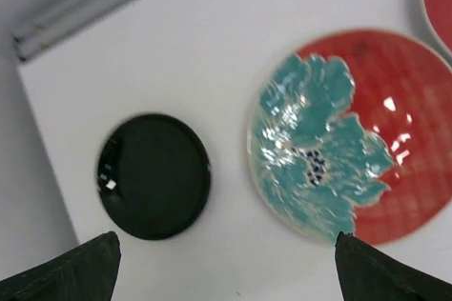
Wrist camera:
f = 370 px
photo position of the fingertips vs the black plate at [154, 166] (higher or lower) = lower
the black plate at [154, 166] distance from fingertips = 316mm
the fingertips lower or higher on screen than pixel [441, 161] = lower
